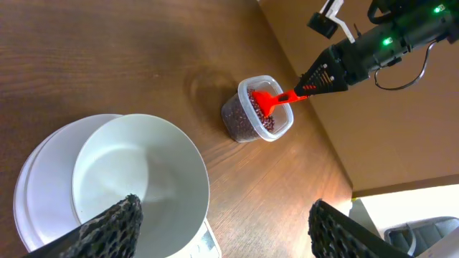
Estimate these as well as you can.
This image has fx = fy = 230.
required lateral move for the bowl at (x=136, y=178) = left
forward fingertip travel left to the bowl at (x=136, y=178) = 11.1 centimetres
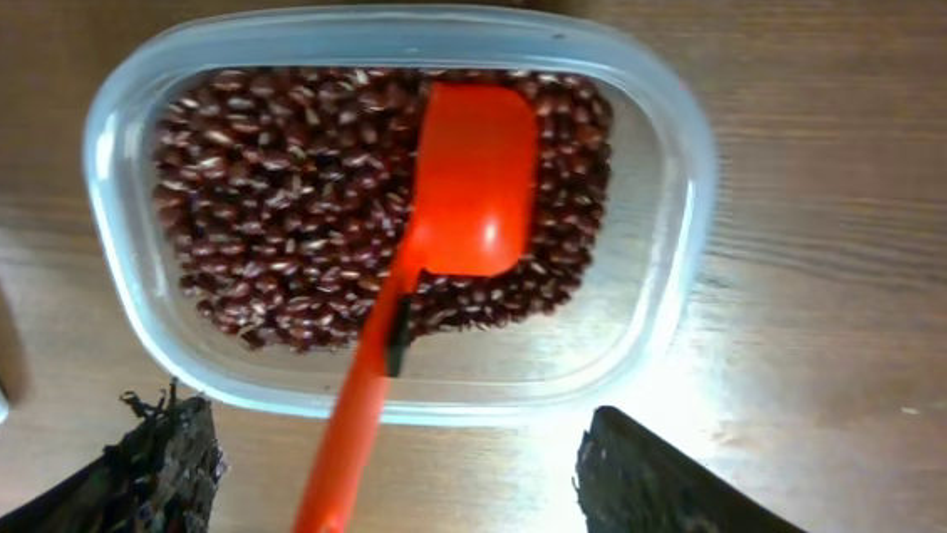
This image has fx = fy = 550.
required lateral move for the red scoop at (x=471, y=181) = right
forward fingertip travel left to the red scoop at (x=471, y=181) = 6.4 centimetres
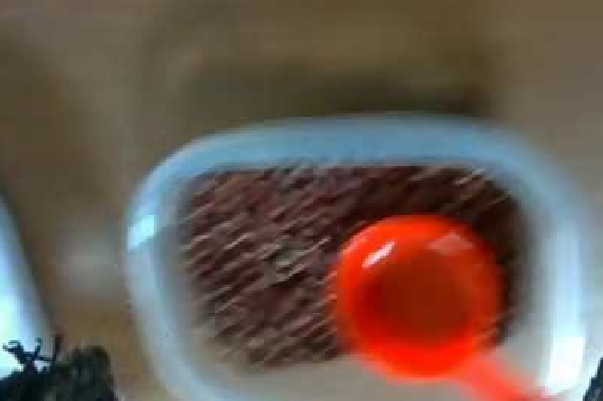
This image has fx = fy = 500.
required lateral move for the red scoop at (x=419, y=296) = right
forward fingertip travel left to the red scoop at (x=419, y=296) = 8.9 centimetres
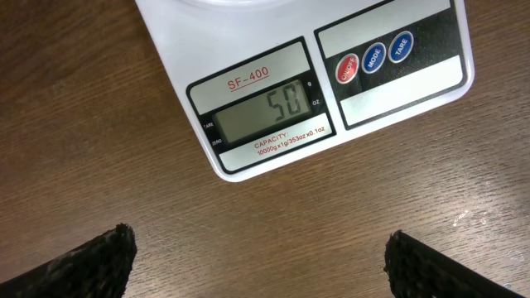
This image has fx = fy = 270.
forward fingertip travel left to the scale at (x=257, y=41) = 7.9 centimetres
